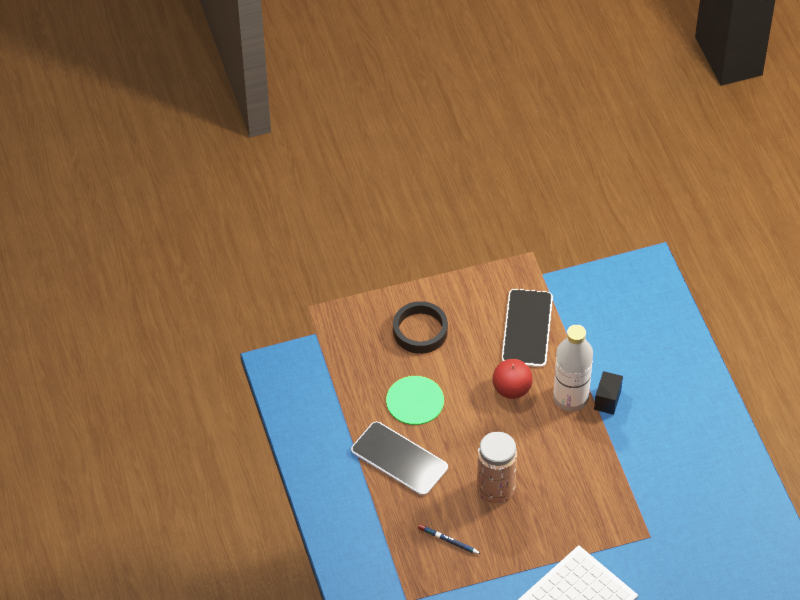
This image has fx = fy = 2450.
Query: Depth reading at point (118, 531)? Roughly is fine.
Result: 499 cm
Query: The pen located at (448, 539) is how far from the camera? Roughly is fine.
Result: 399 cm
Query: Next: depth of point (608, 117) minus depth of the block located at (608, 392). Roughly is fine.
Result: 151 cm
Query: Give me the direct distance from the pen located at (448, 539) to the block located at (608, 392). Roughly is fine.
Result: 38 cm
Query: What's the z-distance of point (515, 322) from the camera? Roughly is fine.
Result: 425 cm
